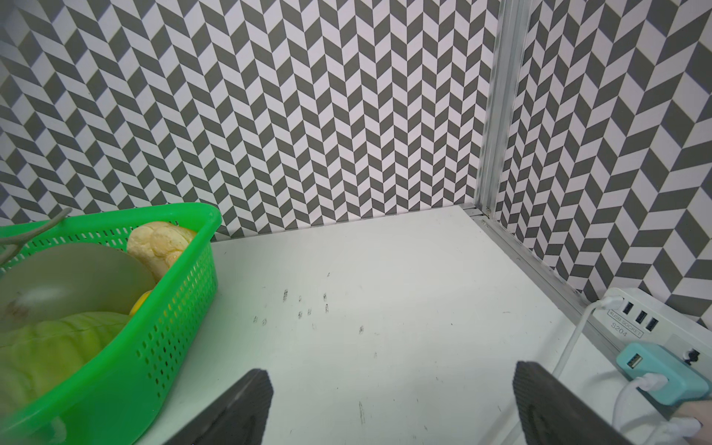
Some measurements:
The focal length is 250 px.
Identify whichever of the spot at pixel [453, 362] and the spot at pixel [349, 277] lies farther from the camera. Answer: spot at pixel [349, 277]
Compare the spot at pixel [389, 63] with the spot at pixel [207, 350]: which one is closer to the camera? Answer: spot at pixel [207, 350]
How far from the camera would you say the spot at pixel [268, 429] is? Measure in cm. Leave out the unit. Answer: 19.8
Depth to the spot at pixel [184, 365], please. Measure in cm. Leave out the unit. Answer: 24.8
